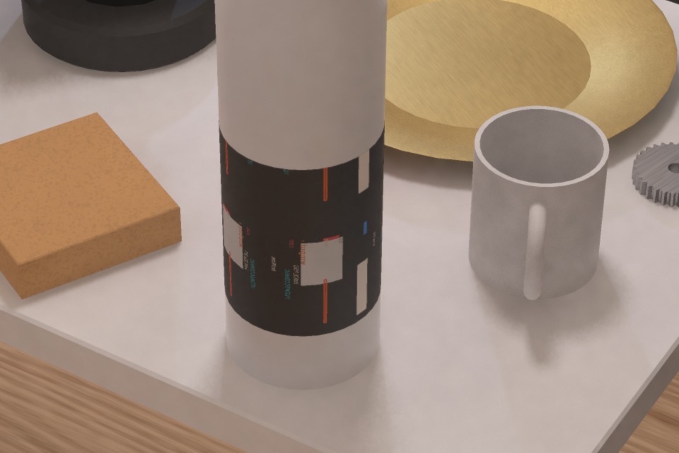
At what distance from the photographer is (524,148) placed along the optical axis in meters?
1.35

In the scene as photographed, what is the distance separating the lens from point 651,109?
4.740 ft

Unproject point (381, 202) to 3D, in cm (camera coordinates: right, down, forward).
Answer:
(2.3, -1.3, 123.0)

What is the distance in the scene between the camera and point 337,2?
112.3cm

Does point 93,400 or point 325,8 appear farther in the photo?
point 93,400

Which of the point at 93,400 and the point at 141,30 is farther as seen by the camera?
the point at 93,400

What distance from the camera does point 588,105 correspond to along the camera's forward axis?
1.47 metres

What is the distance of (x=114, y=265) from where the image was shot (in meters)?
1.35

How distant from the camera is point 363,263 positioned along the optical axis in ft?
4.04

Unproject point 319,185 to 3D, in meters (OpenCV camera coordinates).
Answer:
(-0.010, -0.021, 1.179)

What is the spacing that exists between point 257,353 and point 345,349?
4.9 cm

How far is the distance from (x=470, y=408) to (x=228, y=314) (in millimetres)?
145

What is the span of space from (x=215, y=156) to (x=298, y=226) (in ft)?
0.82

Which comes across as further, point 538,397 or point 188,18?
point 188,18

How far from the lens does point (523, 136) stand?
1.35 m

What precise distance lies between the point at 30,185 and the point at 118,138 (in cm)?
6.9

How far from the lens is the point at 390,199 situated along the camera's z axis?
1.40 meters
